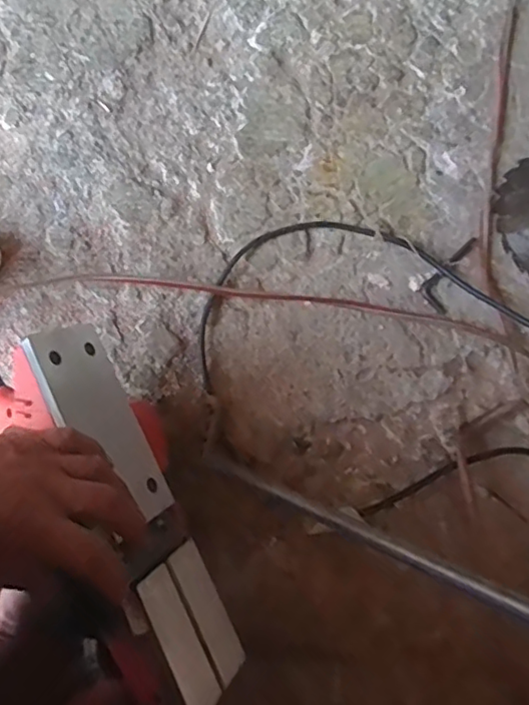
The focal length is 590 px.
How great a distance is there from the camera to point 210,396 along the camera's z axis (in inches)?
22.28

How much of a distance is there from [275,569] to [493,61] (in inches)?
23.40

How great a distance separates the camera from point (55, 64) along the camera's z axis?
0.591 metres

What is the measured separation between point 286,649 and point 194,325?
292 millimetres

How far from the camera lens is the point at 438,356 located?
0.612 meters

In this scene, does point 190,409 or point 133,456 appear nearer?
point 133,456

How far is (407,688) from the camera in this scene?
0.574 meters

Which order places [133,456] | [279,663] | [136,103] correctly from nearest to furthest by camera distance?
[133,456] → [279,663] → [136,103]

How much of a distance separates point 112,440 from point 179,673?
0.506 ft

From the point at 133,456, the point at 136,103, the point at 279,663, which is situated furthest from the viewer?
the point at 136,103

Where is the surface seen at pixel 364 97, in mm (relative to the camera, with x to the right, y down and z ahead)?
(111, -288, 645)

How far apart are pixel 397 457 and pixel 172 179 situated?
35.7cm

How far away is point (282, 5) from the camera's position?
0.650m

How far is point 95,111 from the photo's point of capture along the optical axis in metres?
0.598

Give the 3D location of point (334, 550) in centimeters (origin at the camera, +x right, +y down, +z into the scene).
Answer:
(5.7, 17.2, 57.1)

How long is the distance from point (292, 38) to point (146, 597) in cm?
58.5

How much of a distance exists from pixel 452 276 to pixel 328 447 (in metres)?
0.212

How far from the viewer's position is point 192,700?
40.8 centimetres

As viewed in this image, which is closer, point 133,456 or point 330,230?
point 133,456

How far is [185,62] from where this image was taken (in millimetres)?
630

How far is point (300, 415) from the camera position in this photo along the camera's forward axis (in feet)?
1.928

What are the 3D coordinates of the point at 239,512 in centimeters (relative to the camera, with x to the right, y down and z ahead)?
(-2.6, 14.0, 55.8)

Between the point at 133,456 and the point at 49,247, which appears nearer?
the point at 133,456
